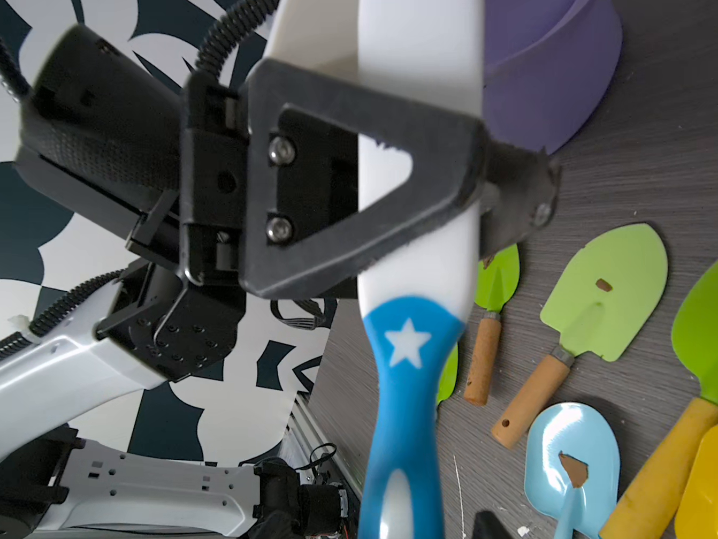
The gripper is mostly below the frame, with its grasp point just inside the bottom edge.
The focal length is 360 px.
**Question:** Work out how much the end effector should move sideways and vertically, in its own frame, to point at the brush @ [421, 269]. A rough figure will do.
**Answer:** Right: 1 cm / up: 6 cm.

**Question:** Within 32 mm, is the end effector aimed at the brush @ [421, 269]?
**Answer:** No.

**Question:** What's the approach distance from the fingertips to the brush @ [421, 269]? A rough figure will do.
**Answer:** 2 cm.

